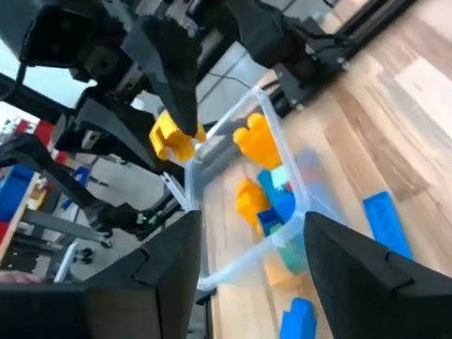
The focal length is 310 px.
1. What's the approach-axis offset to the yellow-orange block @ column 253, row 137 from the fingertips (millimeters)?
362 millimeters
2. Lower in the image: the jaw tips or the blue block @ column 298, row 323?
the blue block @ column 298, row 323
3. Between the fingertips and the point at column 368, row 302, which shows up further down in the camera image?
the point at column 368, row 302
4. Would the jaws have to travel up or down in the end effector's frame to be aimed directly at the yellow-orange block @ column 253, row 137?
down
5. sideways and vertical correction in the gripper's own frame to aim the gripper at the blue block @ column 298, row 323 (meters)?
0.081 meters right; 0.254 meters down
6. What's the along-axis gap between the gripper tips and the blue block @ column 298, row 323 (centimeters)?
19.1 centimeters
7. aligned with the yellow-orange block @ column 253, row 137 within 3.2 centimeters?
no
